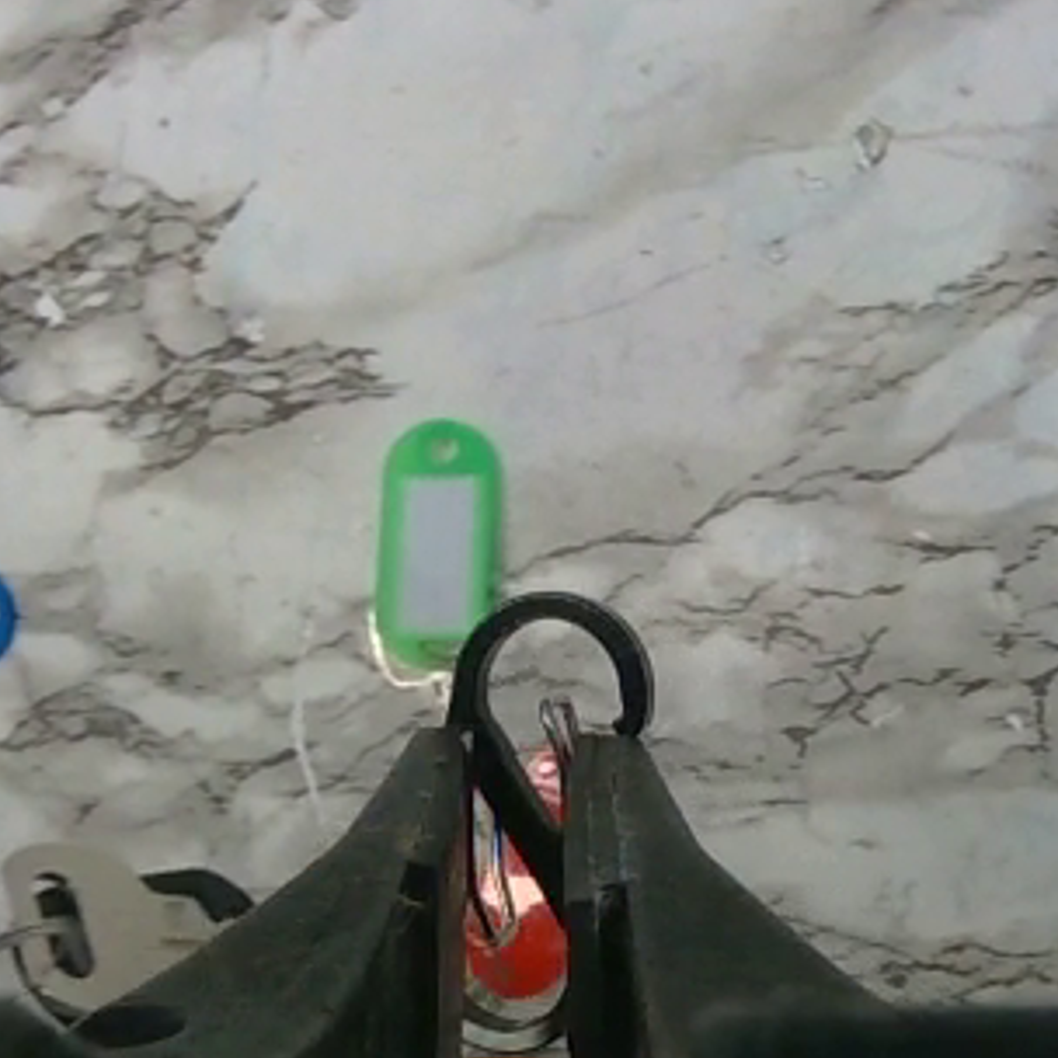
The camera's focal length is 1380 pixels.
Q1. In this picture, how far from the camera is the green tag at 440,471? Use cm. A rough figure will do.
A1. About 27 cm.

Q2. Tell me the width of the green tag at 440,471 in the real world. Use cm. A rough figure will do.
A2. About 2 cm.

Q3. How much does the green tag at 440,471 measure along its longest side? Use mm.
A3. About 48 mm.

